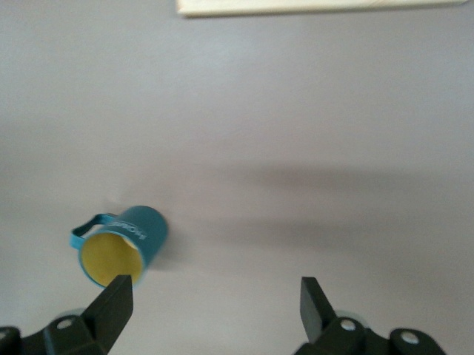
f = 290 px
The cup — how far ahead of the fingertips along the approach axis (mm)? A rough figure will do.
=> About 200mm.
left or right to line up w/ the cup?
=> Left.
